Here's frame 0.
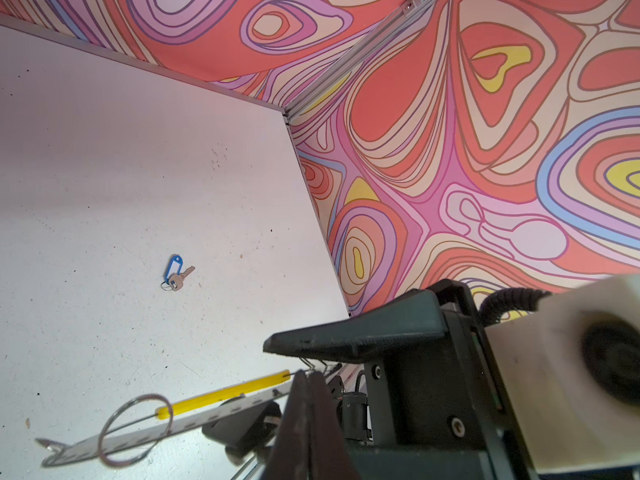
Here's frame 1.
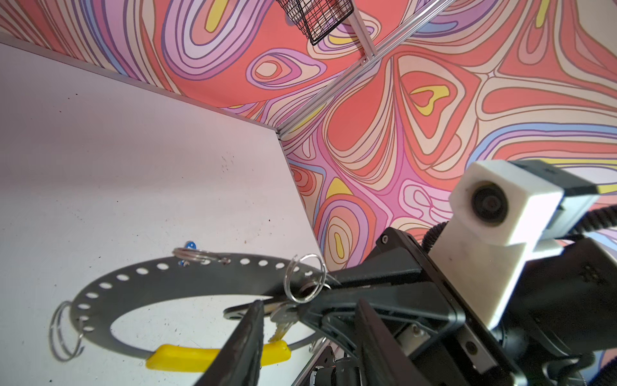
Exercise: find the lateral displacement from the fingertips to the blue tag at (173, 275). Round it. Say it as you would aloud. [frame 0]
Twenty-two centimetres left

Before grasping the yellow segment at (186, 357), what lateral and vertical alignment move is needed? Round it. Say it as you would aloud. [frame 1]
Seven centimetres left, four centimetres down

